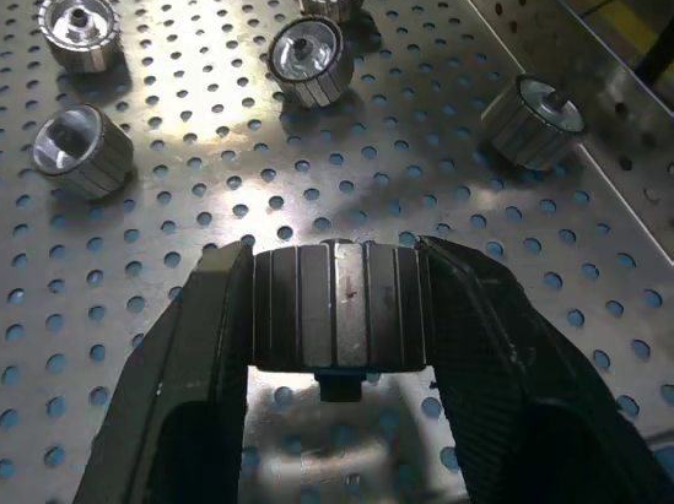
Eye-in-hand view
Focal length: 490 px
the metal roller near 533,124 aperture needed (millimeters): 34
